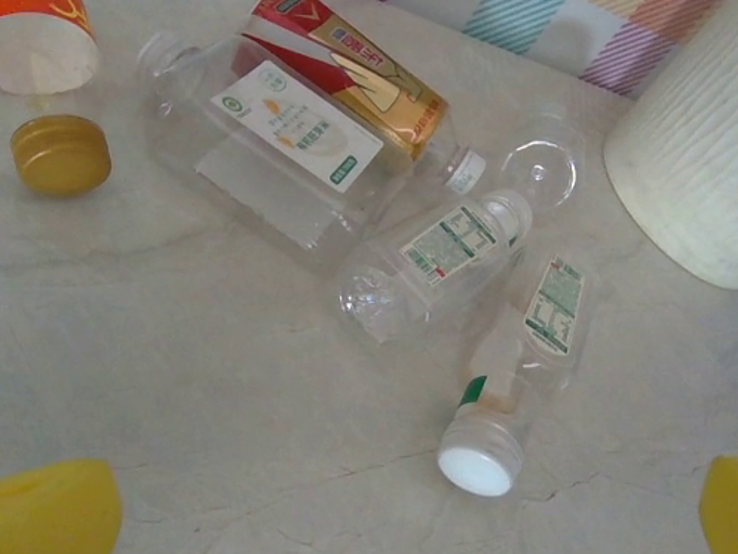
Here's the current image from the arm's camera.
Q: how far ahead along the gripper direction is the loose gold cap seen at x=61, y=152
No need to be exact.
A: 19 cm
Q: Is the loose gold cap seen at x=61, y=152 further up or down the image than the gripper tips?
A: Up
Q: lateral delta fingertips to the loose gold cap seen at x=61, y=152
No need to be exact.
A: Left: 15 cm
